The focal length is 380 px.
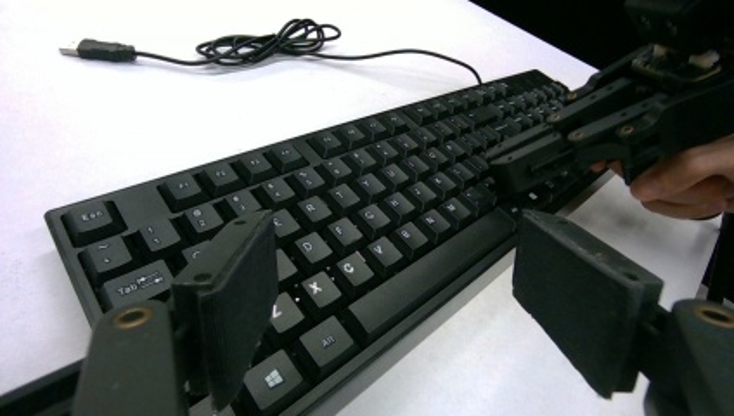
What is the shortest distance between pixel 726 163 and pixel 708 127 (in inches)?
0.93

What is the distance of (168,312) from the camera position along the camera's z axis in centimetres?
6.6

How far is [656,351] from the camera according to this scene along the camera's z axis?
6.3cm

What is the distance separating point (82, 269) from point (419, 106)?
224mm

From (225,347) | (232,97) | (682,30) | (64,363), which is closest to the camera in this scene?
(225,347)

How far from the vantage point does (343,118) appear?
11.27 inches

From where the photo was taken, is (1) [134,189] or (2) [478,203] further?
(2) [478,203]

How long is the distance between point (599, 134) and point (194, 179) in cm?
20.8

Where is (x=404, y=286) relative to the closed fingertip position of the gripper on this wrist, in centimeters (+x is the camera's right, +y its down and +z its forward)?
(0.7, 2.8, 5.7)

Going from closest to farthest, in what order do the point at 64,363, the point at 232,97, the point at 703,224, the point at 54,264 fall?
the point at 64,363 < the point at 54,264 < the point at 232,97 < the point at 703,224

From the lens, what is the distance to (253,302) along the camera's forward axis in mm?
84

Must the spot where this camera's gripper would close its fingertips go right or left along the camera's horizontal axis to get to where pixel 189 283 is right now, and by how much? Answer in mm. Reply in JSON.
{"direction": "left", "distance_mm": 41}

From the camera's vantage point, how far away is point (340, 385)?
0.141 meters

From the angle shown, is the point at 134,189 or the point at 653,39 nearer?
the point at 134,189

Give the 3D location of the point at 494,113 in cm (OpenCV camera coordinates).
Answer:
(10.1, -7.5, 29.8)

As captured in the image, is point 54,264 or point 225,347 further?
point 54,264

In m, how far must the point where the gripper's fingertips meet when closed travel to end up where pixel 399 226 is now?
0.086

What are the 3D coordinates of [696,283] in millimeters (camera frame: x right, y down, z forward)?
(222, 51, 251)

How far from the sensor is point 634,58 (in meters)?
0.224

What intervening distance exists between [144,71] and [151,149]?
0.296 ft

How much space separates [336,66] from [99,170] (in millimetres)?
213

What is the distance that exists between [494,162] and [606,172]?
0.539 ft

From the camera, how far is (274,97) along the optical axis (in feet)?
0.934

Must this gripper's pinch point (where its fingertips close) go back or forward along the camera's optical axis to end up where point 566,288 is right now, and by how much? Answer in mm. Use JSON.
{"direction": "back", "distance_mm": 33}

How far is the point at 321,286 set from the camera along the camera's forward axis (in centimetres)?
15.9

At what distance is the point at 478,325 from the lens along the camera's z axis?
0.615 ft

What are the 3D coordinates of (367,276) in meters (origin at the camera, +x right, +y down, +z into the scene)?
(0.000, 0.030, 0.168)
